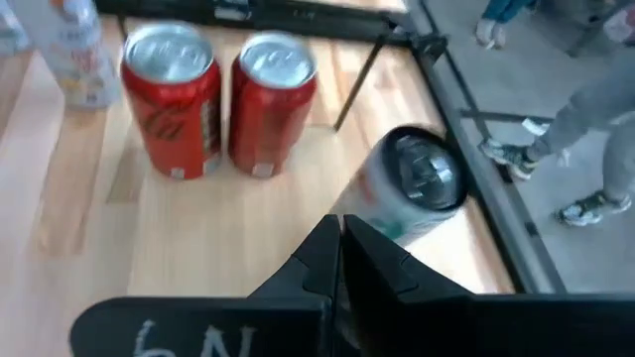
[request] Taking the dark-lidded can at [404, 193] as the fixed target, in which direction, right or left, must the silver can at [61, 23] travel within the frame?
[reply] Right.
[request] Imagine the robot picked up the black lid and placed it at the silver can at [61, 23]. Would it have moved the object closer to the camera or farther from the camera?
[reply] Farther.
[request] In comparison to the silver can at [61, 23], how is the dark-lidded can at [404, 193] placed relative to the camera: farther or closer?
[reply] Closer.
[request] On the screen, to get to the silver can at [61, 23], which vertical direction does the dark-lidded can at [404, 193] need to take?
[reply] Up.
[request] Is the black lid down or up from the silver can at [61, 23] as it appears in the image?
[reply] Down.
[request] Does the width of the black lid fall short of 0.8 inches?
[reply] No.
